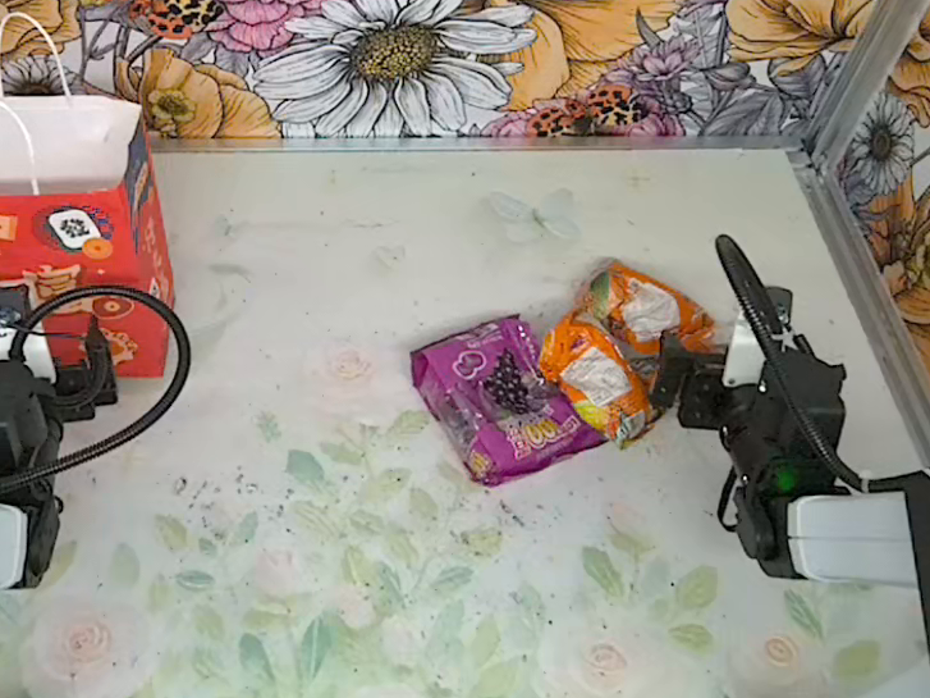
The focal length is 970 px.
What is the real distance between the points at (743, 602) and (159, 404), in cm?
56.2
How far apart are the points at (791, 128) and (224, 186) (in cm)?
74.3
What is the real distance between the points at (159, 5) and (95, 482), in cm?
53.3
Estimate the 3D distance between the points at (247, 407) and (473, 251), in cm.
32.7
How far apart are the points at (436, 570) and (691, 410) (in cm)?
27.3
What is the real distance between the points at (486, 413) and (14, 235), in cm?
46.5
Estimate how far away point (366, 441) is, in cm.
97.3
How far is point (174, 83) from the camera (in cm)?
120.6
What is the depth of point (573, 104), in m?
1.241
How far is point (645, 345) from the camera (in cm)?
98.8
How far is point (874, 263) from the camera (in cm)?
118.2
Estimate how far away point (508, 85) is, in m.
1.216
